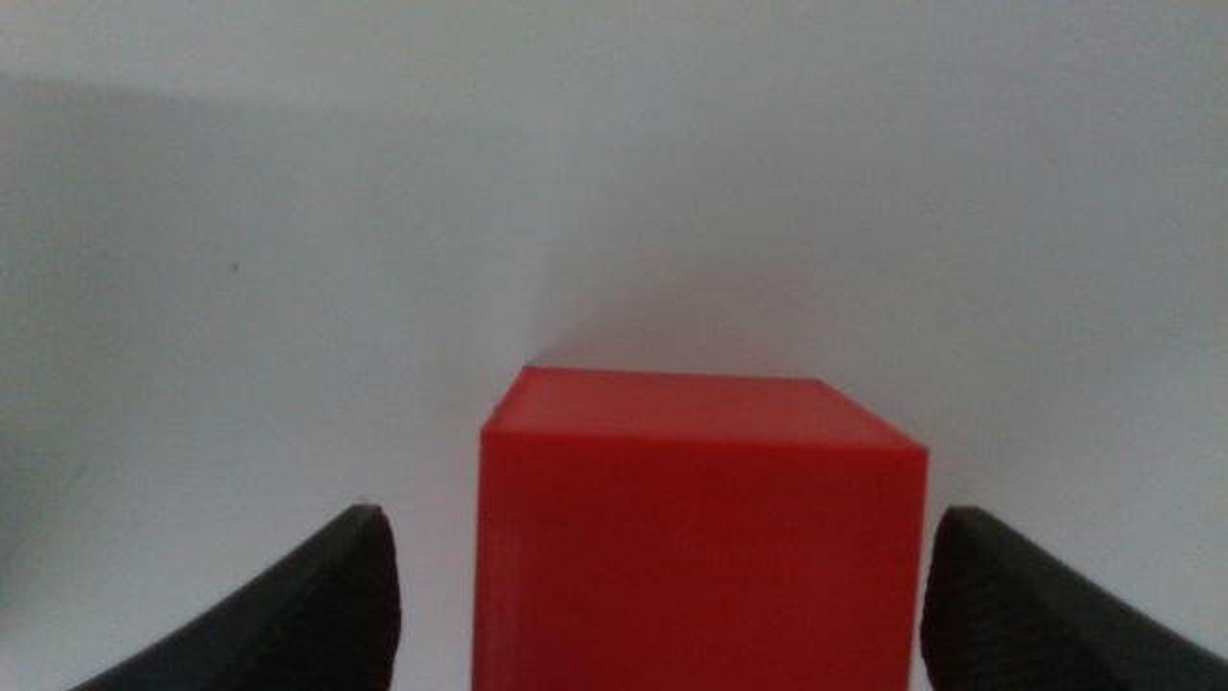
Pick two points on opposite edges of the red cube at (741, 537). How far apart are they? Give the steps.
Actual size ≈ 4.8 cm
Endpoints: (478, 526), (919, 546)
Apparent size = √((919 - 478)² + (546 - 526)²) = 441 px
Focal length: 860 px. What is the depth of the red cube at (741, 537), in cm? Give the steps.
Depth = focal length × actual size / apparent size = 860 × 4.8 / 441 = 9.4 cm
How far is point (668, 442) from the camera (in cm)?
9.2
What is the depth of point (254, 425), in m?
0.14
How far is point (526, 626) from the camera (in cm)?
9.2
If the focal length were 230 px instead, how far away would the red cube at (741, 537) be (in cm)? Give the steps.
Depth = focal length × actual size / apparent size = 230 × 4.8 / 441 = 2.5 cm
